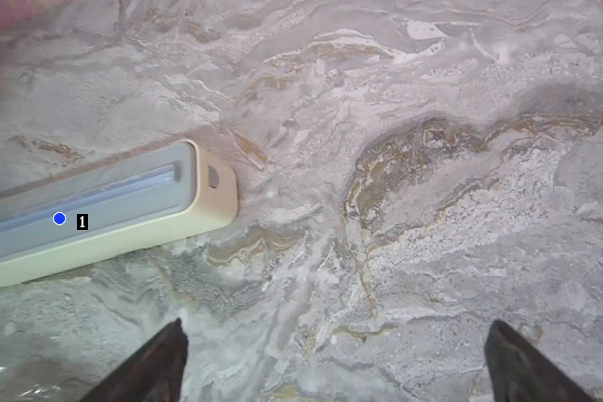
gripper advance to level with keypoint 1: 124 millimeters
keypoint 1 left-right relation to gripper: left
